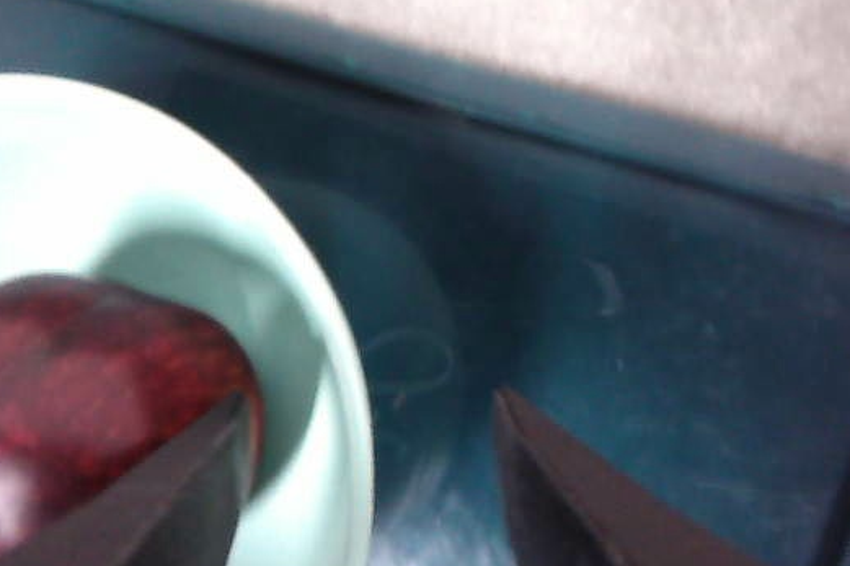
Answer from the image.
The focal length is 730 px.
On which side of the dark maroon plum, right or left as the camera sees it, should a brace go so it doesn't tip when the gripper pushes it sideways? left
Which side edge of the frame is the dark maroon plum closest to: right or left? left
